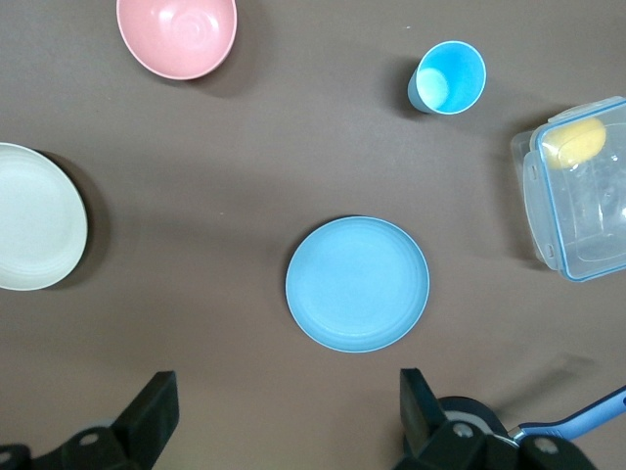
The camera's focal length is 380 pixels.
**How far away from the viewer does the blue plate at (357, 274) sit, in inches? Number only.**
21.2

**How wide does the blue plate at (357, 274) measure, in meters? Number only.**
0.201

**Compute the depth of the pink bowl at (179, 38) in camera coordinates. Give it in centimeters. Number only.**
46.6

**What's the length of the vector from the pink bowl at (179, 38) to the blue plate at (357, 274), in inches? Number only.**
15.1

